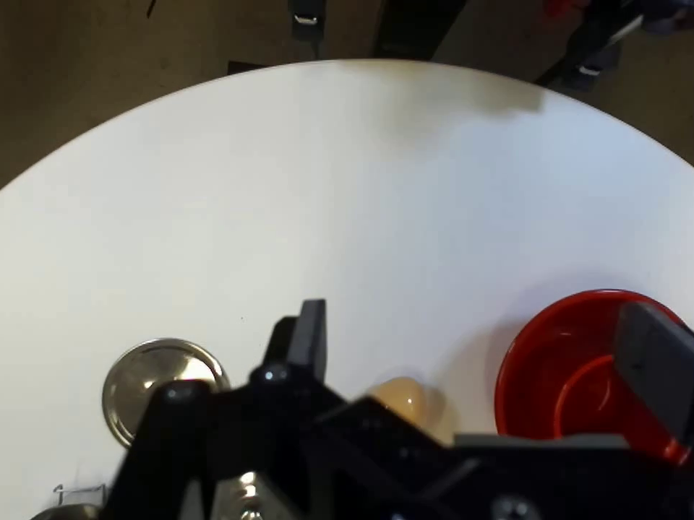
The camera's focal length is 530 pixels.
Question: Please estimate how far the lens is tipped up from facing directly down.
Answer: 3°

